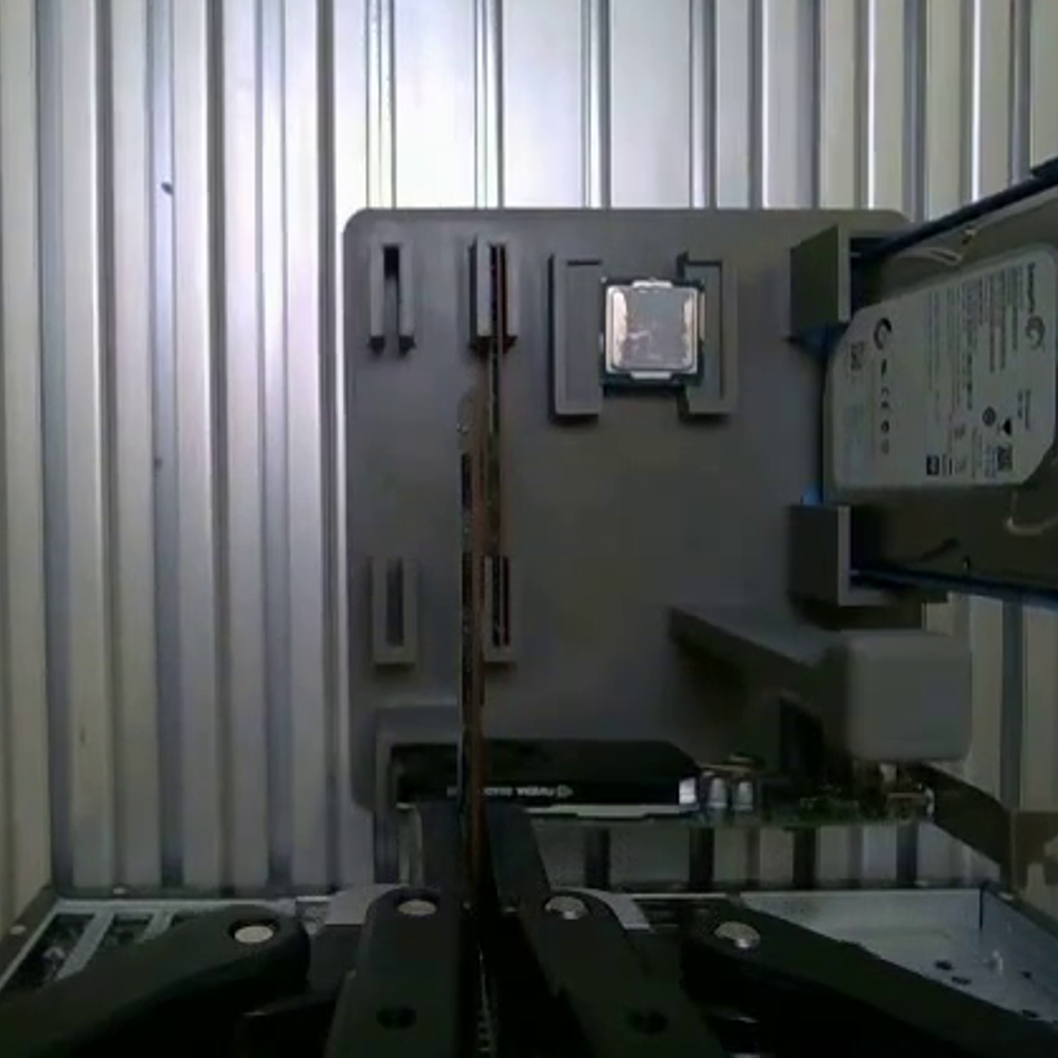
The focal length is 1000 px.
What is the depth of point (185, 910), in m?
0.35
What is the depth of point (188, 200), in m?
0.36
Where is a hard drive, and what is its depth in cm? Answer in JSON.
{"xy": [1011, 390], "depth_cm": 25.7}
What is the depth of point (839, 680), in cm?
23.1
